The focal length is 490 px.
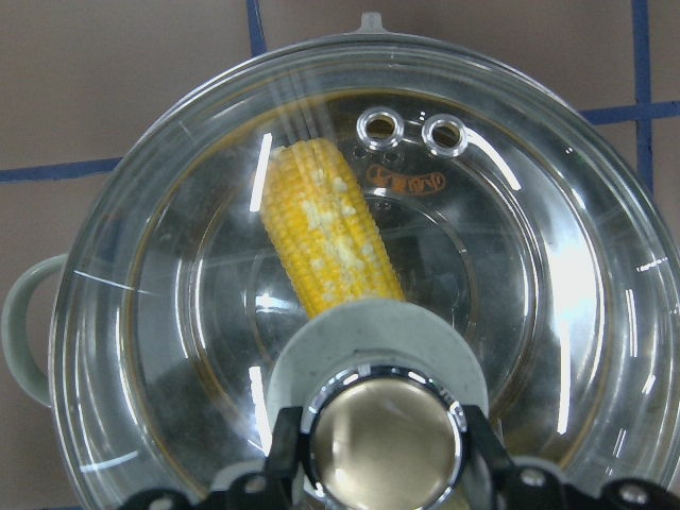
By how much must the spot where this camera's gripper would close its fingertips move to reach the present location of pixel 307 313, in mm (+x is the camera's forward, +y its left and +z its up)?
(92, 31, 28)

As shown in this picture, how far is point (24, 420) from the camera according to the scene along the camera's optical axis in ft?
1.11

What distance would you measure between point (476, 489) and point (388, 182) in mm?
161

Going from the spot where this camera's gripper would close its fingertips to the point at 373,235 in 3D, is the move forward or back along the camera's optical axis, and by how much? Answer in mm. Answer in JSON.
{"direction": "forward", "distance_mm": 84}

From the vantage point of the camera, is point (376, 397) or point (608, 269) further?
point (608, 269)

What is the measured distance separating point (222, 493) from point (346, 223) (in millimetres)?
147

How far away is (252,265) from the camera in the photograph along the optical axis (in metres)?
0.26

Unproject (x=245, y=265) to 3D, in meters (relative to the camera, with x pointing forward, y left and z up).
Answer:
(0.256, 0.052, -0.007)

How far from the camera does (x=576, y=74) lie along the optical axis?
0.31 m

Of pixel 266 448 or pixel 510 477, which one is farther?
pixel 266 448

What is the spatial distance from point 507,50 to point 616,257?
6.62 inches

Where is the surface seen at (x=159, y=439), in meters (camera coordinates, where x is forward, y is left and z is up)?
(0.210, 0.080, -0.081)

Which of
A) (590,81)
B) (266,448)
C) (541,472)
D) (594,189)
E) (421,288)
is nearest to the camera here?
(541,472)

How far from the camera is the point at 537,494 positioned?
0.343 feet

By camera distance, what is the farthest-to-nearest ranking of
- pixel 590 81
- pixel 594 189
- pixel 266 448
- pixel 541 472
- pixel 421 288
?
1. pixel 590 81
2. pixel 421 288
3. pixel 266 448
4. pixel 594 189
5. pixel 541 472

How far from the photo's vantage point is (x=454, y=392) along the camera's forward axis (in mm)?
155

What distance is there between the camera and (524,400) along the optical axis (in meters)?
0.25

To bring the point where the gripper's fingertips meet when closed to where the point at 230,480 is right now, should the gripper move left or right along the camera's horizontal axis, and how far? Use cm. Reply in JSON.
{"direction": "left", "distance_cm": 3.7}

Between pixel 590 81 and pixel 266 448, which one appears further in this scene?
pixel 590 81

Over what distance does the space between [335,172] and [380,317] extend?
0.10m

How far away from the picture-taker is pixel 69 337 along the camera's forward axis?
0.624ft

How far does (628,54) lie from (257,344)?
28.8cm

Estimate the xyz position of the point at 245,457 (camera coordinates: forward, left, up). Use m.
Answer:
(0.228, 0.047, -0.096)

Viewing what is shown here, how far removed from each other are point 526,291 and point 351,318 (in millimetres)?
137

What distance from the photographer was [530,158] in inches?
8.23

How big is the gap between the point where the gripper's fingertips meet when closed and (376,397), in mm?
34

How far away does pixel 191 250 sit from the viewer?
0.23 m
